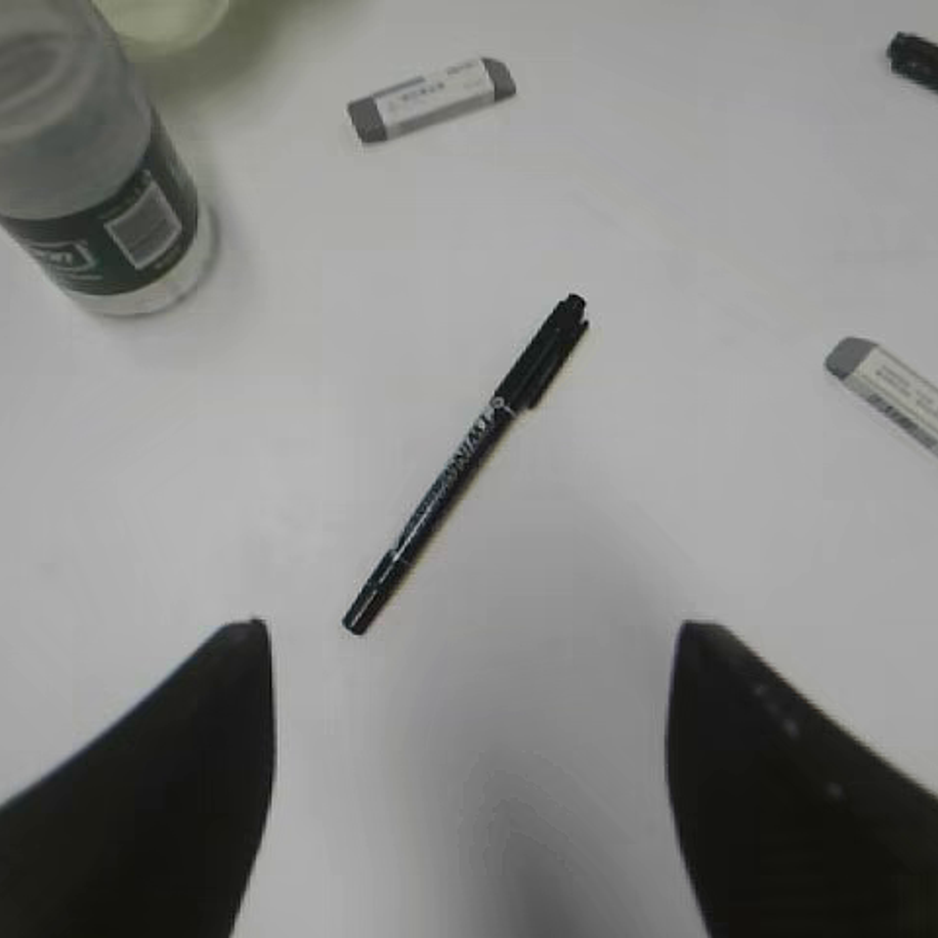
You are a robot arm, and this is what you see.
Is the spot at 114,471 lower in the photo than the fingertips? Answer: No
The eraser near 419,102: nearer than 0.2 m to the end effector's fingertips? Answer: No
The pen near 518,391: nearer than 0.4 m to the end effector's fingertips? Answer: Yes
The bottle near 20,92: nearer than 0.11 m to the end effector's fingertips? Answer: No
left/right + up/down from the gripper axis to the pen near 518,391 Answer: Right: 0.020 m; down: 0.028 m
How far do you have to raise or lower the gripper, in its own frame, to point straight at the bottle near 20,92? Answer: Up: 0.068 m
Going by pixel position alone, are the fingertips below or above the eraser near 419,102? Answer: Below
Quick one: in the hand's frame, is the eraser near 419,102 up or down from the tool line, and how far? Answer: Up: 0.062 m
